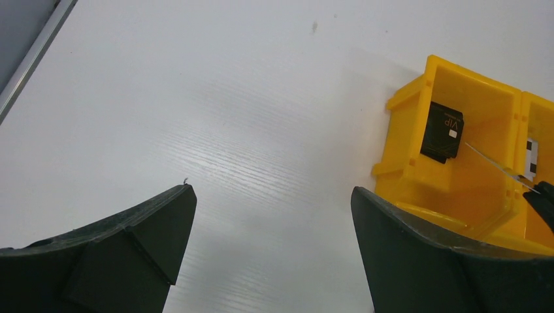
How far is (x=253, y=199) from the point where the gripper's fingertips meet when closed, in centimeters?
17.5

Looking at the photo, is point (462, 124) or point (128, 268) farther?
point (462, 124)

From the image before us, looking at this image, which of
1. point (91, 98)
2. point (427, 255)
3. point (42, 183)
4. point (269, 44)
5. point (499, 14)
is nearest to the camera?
point (427, 255)

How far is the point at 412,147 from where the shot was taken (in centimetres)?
28.0

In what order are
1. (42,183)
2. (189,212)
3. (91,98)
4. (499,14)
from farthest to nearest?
(499,14)
(91,98)
(42,183)
(189,212)

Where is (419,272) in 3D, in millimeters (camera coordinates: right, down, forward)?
(36, 30, 74)

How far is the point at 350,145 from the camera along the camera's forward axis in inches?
13.88

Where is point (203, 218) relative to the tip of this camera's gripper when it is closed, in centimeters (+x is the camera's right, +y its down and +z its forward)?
(-7.9, 4.7, 15.7)

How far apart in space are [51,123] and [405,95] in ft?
1.279

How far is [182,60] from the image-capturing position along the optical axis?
33.2 centimetres

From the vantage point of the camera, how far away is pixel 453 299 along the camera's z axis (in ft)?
0.197

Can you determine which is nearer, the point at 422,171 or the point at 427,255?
the point at 427,255

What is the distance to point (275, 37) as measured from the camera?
14.11 inches

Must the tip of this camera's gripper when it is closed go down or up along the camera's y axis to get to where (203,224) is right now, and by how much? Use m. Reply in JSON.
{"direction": "down", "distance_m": 0.054}

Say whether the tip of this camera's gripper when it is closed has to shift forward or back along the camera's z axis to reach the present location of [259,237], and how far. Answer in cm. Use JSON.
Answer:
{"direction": "forward", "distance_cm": 16.4}

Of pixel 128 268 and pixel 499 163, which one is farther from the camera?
pixel 499 163

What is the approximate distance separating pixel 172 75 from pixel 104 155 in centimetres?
11.4

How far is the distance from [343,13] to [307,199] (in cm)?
25.8

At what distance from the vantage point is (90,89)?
307 millimetres

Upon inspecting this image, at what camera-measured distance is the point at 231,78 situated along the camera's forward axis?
33.9cm

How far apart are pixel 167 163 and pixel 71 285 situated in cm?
25.8

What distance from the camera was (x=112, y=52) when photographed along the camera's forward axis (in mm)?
318

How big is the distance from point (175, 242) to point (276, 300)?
8.71 inches

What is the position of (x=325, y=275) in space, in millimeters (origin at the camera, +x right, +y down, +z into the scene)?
(50, 131, 320)

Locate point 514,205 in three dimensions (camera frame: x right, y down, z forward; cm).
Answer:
(23.9, 4.6, 28.7)

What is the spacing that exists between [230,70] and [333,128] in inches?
5.65

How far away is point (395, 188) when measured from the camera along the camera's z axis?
291mm
